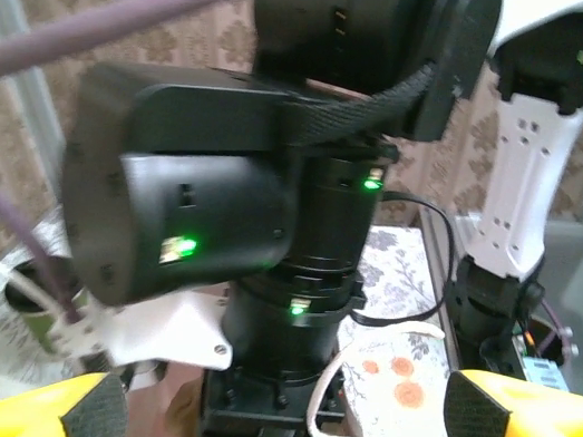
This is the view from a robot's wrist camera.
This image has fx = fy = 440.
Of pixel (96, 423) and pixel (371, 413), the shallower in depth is pixel (96, 423).
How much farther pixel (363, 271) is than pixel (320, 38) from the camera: 21.0 inches.
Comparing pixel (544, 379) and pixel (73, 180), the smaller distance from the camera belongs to pixel (73, 180).
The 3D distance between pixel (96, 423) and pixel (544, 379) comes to 22.8 inches.
